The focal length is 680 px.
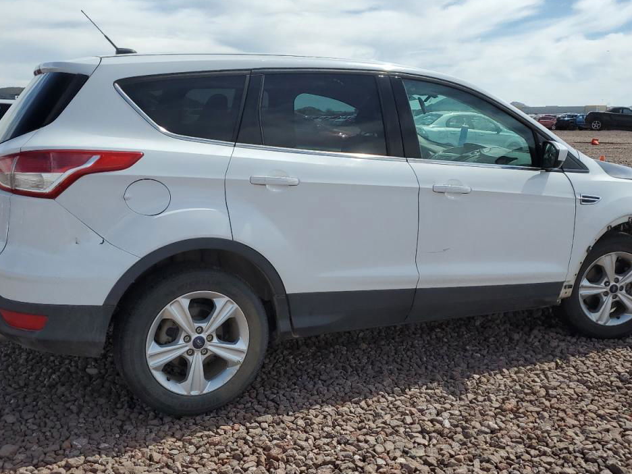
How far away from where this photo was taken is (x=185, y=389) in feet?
11.4

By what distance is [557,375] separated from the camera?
4.17 meters

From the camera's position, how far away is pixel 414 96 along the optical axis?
4097 mm

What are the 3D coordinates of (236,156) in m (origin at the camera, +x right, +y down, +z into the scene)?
(-0.40, -0.41, 3.46)

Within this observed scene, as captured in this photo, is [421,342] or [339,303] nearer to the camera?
[339,303]

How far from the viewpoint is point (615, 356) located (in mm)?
4450

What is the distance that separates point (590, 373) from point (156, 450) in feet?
8.60

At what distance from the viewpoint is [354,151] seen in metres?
3.82

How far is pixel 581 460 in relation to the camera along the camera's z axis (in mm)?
3181

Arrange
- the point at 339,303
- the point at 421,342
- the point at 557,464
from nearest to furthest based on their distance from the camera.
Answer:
1. the point at 557,464
2. the point at 339,303
3. the point at 421,342

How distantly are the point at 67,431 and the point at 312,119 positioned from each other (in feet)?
6.77

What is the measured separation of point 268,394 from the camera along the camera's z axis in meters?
3.89

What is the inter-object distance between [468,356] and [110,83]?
2.75m

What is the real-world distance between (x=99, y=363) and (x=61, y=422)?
0.72 m

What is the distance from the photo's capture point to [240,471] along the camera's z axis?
10.1ft

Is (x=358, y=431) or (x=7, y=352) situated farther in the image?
(x=7, y=352)

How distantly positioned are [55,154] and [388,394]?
7.17 feet

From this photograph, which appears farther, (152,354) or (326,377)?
(326,377)

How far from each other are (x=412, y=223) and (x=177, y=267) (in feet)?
4.45

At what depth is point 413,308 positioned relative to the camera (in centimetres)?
401

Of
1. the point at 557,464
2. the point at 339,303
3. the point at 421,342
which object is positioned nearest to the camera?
the point at 557,464

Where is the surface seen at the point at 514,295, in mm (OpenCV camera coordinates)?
(1246, 367, 4322)

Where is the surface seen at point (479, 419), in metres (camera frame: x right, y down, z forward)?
(0.85, 0.96, 3.59)
